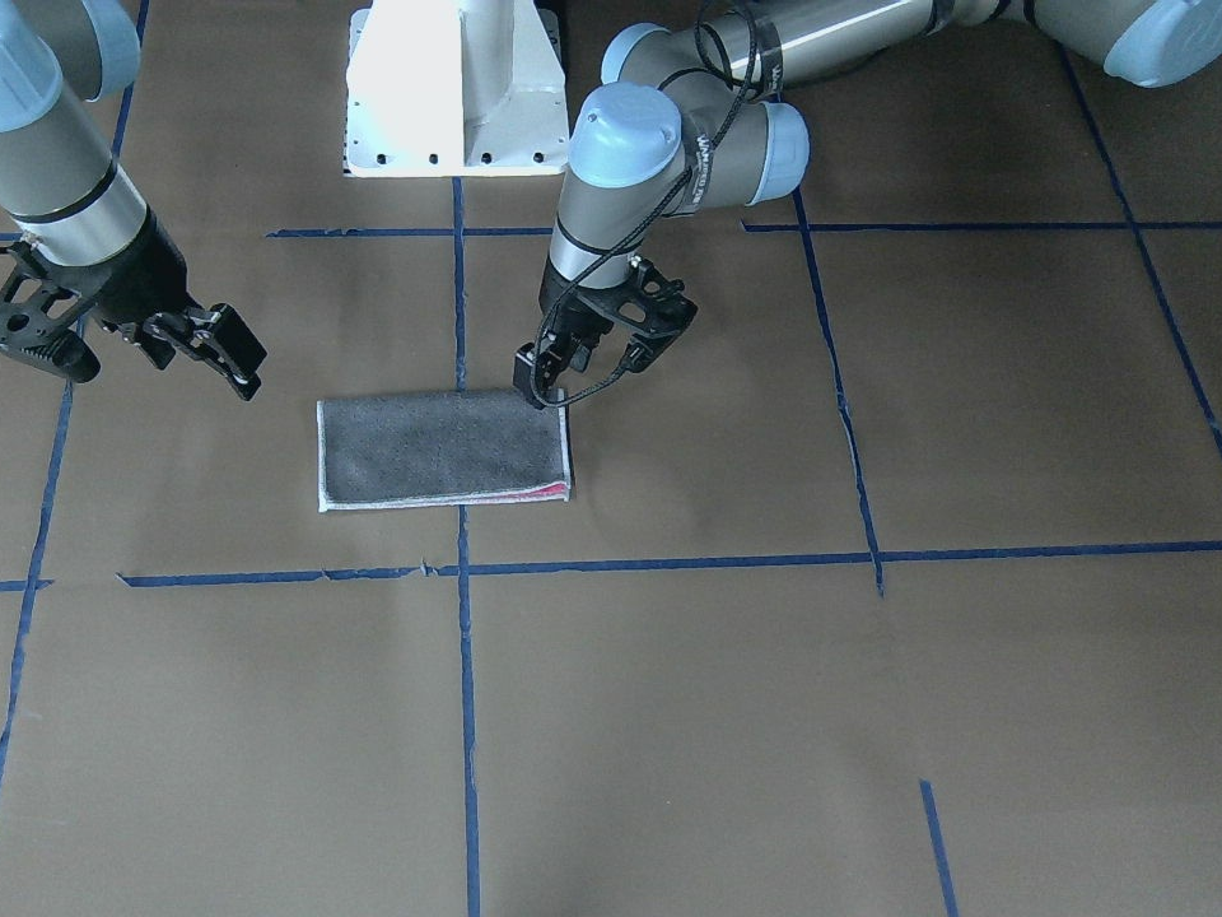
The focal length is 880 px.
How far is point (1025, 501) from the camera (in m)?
0.888
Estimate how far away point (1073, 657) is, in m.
0.828
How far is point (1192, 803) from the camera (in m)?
0.777
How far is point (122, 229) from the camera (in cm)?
56.3
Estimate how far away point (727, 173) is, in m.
0.673
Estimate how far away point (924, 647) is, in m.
0.821
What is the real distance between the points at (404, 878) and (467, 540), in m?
0.297
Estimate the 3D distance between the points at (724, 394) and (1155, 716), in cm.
49.3
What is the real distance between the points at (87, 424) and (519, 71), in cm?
63.3
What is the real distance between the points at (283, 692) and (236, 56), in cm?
78.4
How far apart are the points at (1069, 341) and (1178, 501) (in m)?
0.199
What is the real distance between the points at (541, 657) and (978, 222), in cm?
72.9
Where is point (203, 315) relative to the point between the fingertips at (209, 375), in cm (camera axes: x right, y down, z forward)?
3.2, -3.3, -10.2
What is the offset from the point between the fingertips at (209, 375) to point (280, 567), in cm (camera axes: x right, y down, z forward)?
3.5, 17.2, 9.1
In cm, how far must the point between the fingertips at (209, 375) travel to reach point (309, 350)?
20.0
